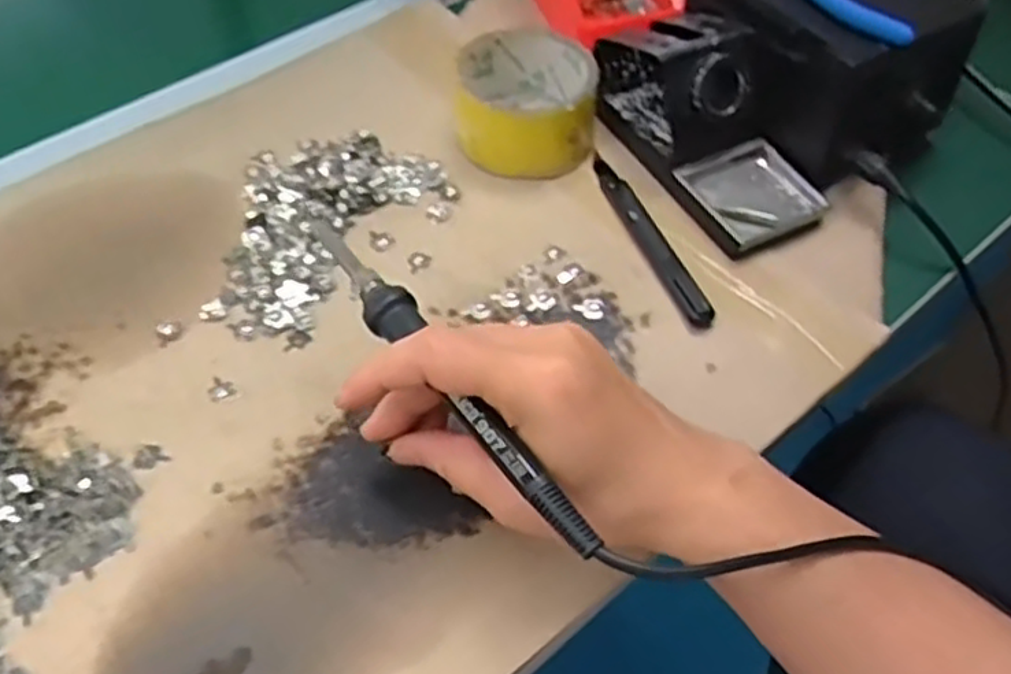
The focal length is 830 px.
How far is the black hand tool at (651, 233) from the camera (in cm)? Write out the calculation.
Opposite edges: (593, 159), (709, 327)
Physical span parallel to the image plane ~ 11.7 cm
Apparent span = sqrt((709 - 593)**2 + (327 - 159)**2) = 204 px
Depth = focal length * physical span / apparent span = 830 * 11.7 / 204 = 47.6 cm
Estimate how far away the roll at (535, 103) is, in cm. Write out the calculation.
Opposite edges: (526, 27), (526, 179)
Physical span parallel to the image plane ~ 9.3 cm
Apparent span = 179 - 27 = 152 px
Depth = focal length * physical span / apparent span = 830 * 9.3 / 152 = 50.8 cm
